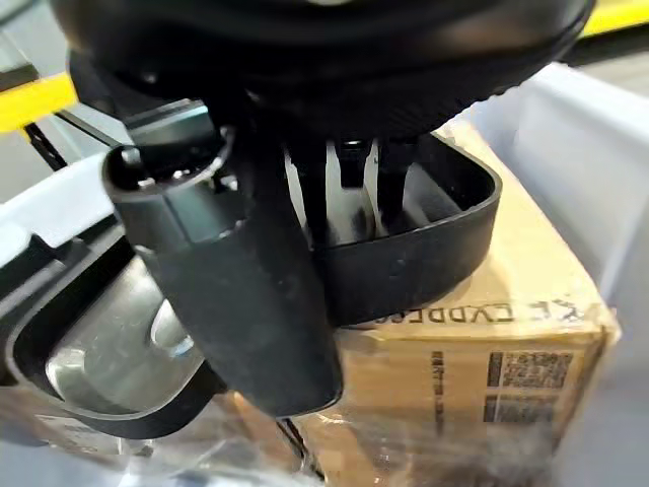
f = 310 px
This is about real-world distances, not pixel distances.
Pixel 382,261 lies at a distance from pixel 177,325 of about 15 centimetres.
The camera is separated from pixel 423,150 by 16 centimetres.
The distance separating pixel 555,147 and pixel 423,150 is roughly 7 centimetres.
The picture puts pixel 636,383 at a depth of 12 centimetres.
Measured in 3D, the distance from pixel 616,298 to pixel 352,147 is 12 centimetres.
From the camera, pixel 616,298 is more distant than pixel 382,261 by 2 centimetres.
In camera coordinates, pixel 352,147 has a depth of 10 centimetres.
